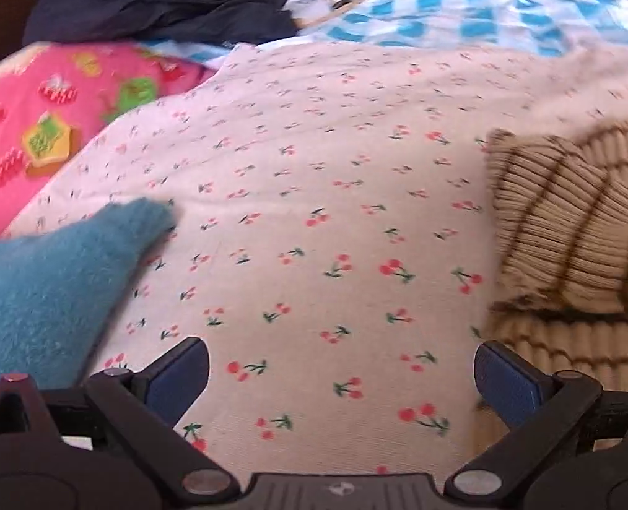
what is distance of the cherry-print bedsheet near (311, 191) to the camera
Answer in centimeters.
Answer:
29.3 centimeters
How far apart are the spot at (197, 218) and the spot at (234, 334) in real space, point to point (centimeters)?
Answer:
12.6 centimeters
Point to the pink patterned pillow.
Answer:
(46, 129)
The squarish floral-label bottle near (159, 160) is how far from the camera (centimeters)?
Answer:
I can't tell, because I don't see any squarish floral-label bottle.
